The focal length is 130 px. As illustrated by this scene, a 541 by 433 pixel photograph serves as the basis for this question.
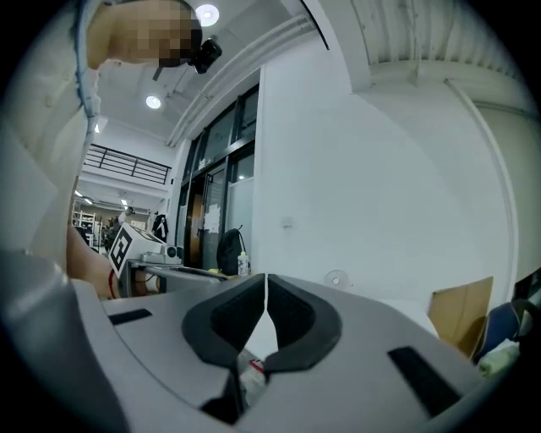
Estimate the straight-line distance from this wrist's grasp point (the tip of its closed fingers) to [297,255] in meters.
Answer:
0.932

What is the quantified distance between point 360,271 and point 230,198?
2.063 meters

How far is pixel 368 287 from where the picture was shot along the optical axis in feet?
2.072

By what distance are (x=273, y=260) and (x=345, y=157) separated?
40.64 inches

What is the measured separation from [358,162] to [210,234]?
2502 mm

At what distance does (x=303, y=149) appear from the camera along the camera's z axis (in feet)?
3.496

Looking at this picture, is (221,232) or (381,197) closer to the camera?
(381,197)

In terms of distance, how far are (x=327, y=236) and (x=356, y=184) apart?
421 millimetres

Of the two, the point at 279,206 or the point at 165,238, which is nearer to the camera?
the point at 279,206

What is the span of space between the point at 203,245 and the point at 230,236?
68.82 inches

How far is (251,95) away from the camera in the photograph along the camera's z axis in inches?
97.24

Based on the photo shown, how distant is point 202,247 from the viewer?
2.463m

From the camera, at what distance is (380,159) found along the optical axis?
2.269ft

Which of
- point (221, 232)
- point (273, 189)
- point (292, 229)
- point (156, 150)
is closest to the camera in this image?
point (292, 229)

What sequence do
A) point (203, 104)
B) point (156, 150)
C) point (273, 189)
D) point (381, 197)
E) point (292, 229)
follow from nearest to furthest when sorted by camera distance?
point (381, 197) → point (292, 229) → point (273, 189) → point (203, 104) → point (156, 150)

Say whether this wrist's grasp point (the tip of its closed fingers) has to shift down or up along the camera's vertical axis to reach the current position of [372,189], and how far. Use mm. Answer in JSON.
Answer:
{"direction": "up", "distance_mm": 216}

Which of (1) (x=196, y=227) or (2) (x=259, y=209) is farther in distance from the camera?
(1) (x=196, y=227)

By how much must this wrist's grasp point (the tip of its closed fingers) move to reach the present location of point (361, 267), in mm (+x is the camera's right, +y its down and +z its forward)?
(603, 295, 579)

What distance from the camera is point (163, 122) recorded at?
3223 millimetres

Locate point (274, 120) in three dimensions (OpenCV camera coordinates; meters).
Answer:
(0.063, -1.127, 1.340)

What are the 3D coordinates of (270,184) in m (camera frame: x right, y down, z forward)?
(0.009, -0.287, 1.235)

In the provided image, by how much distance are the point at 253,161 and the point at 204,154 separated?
2.083m

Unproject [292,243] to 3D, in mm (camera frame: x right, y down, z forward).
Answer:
(186, 237, 1010)

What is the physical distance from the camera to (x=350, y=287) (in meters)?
0.523

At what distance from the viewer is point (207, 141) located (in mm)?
3291

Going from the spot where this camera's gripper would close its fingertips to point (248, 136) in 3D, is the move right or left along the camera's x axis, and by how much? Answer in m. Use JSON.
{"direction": "left", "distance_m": 0.346}

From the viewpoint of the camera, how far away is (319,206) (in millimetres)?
923
